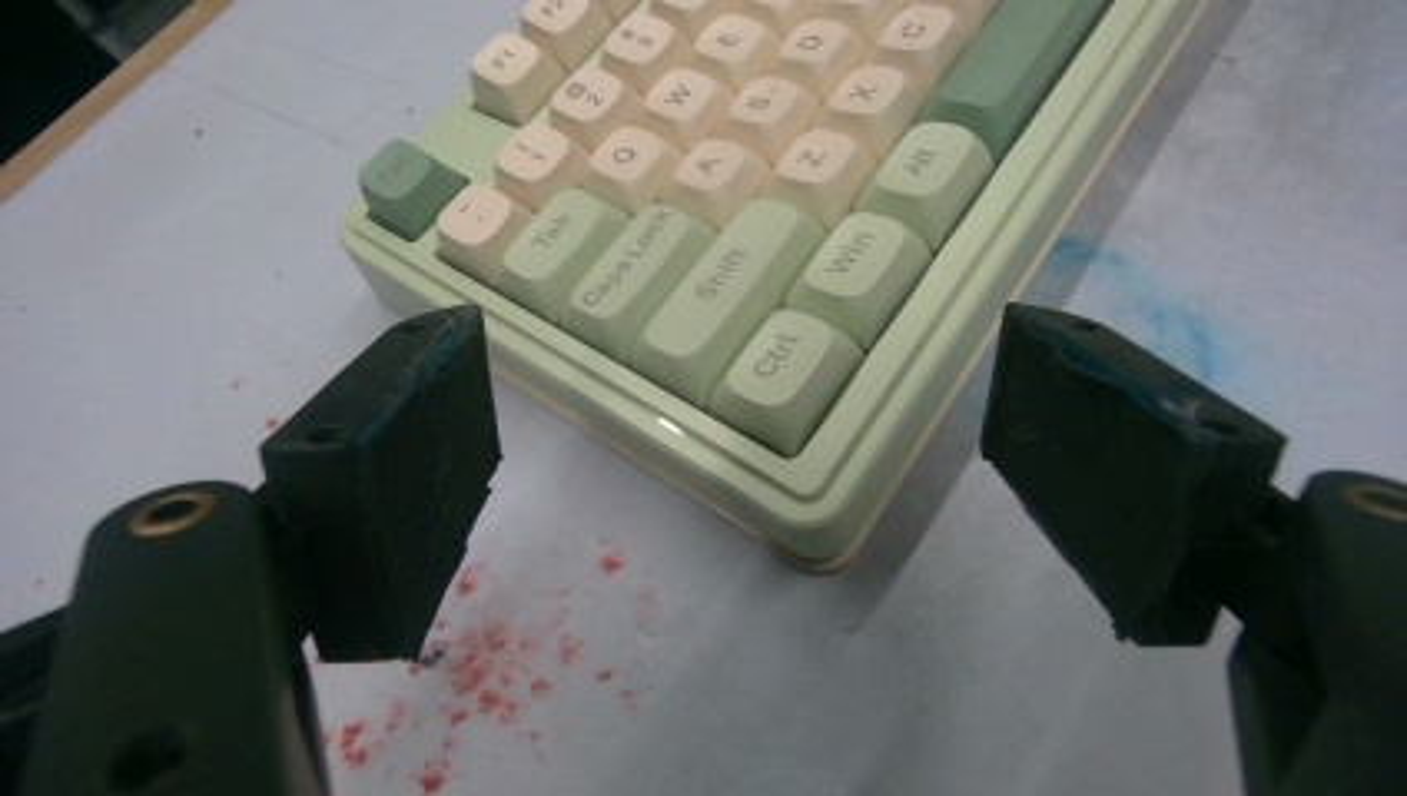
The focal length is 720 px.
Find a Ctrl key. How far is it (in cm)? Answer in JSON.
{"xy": [778, 356], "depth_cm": 11.9}
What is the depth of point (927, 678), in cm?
11.6
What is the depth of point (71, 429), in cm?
21.2
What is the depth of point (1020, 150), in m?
0.134
